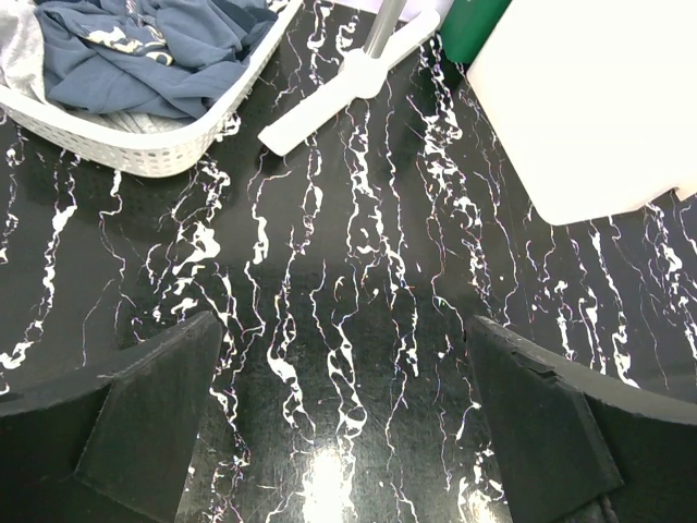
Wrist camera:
If the cloth at (x=154, y=57) were knocked straight sideways toward the closer of the photo's left and right edges, which edge would it head for, right or left? left
Suppose I mirror this picture across its vertical axis. Would the cloth at (x=154, y=57) then appear on the right or left? right
Which way should the wrist camera pan, left or right, to bring the white basket at (x=160, y=155) to the middle of the image? left
